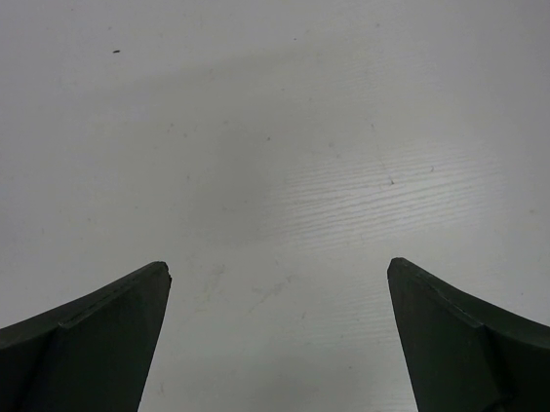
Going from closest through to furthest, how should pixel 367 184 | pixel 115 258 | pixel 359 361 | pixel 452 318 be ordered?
pixel 452 318, pixel 359 361, pixel 367 184, pixel 115 258

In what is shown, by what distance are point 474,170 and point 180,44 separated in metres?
0.319

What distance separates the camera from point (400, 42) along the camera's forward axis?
14.69 inches

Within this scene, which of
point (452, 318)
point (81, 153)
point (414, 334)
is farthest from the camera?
point (81, 153)

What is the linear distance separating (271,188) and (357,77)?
13.7 cm

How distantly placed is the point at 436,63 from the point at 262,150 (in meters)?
0.185

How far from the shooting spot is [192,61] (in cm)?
40.6

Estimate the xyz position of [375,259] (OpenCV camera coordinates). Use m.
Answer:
(0.090, 0.048, 0.339)

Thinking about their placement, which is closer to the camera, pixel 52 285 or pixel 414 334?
pixel 414 334

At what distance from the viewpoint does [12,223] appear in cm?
40.5

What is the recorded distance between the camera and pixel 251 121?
383 millimetres

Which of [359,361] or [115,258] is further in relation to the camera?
[115,258]

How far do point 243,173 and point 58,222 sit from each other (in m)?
0.195

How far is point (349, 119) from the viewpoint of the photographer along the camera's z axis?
36.7 centimetres

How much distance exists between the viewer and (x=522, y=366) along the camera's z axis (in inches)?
2.40

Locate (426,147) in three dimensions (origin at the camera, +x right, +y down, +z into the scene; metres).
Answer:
(0.140, -0.054, 0.350)

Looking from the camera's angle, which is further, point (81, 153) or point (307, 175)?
point (81, 153)

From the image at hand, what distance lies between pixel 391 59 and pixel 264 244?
21.6cm

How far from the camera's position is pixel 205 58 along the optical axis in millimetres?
404

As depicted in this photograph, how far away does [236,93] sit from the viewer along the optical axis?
0.391m

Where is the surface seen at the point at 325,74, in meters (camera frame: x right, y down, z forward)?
(0.049, -0.129, 0.380)

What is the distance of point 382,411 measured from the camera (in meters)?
0.314

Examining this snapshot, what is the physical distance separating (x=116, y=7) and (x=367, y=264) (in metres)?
0.384
